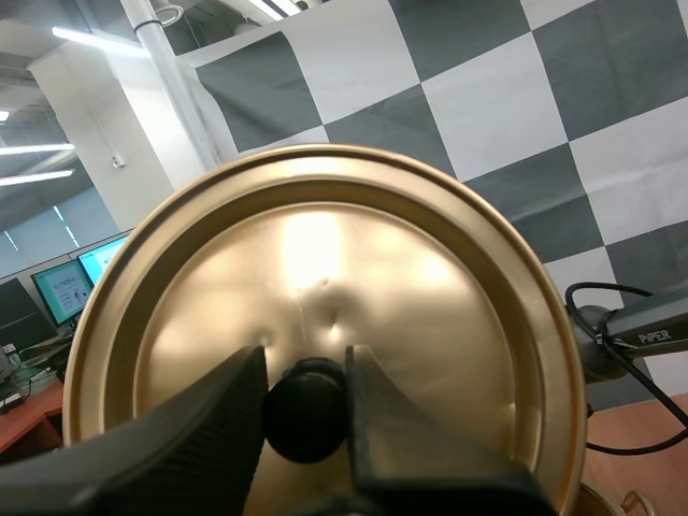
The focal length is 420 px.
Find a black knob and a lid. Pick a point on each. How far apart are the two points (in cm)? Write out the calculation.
Black knob: at (304, 407), depth ≈ 11.5 cm
Lid: at (302, 252), depth ≈ 15.5 cm
Difference across the image ≈ 4.4 cm
Depth difference = 15.5 - 11.5 = 4.0 cm
Total distance = sqrt(difference across the image^2 + depth difference^2) = sqrt(4.4^2 + 4.0^2) = 5.9 cm
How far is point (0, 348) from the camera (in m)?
2.493
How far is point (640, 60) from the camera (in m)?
0.527
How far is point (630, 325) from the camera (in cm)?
37.1
